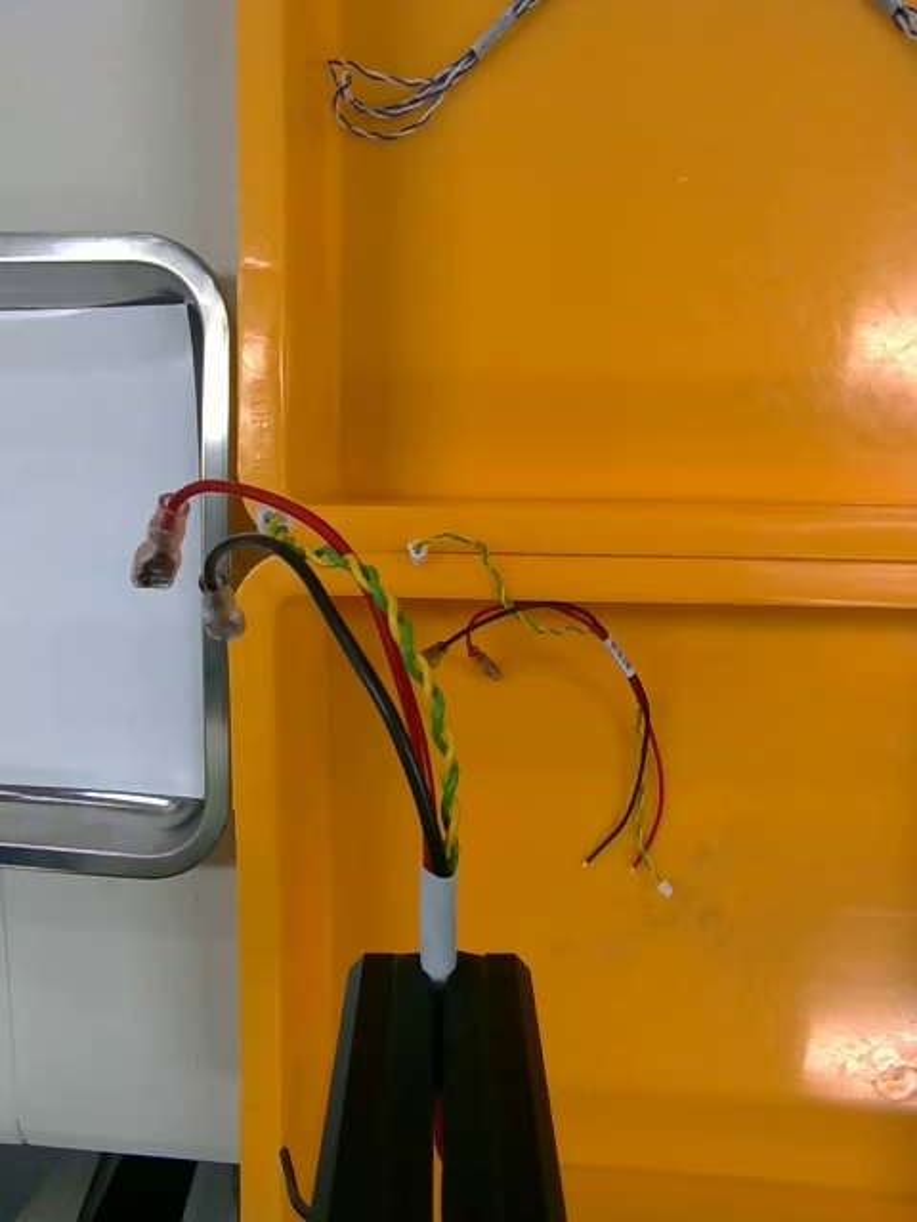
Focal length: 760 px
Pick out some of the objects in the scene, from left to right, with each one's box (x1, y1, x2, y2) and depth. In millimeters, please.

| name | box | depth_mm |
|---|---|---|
| white paper sheet | [0, 306, 204, 796] | 337 |
| metal tray | [0, 235, 229, 878] | 326 |
| yellow plastic tray | [233, 0, 917, 1222] | 299 |
| grey wire bundle | [329, 0, 541, 141] | 292 |

